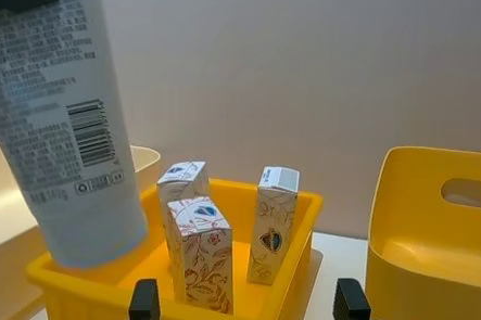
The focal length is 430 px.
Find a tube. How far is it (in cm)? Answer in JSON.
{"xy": [37, 66], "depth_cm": 16.5}
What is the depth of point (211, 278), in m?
0.306
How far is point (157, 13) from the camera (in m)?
0.509
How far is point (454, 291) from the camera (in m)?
0.207
